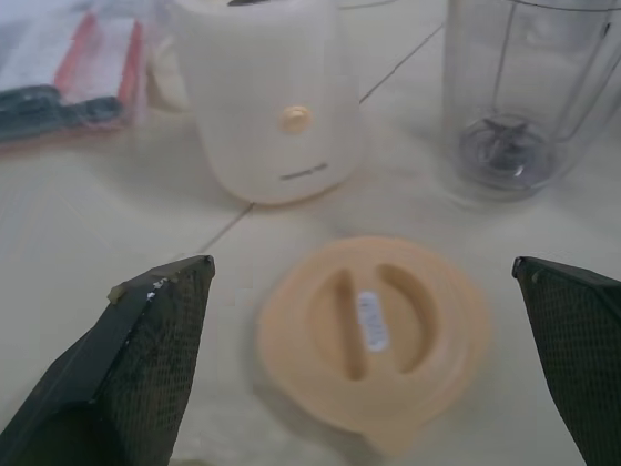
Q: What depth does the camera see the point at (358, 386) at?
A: The point at (358, 386) sits about 226mm away.
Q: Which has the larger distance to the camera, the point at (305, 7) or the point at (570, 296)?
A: Looks like the point at (305, 7).
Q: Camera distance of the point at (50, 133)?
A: Approximately 434mm.
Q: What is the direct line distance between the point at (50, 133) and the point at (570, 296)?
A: Around 480mm.
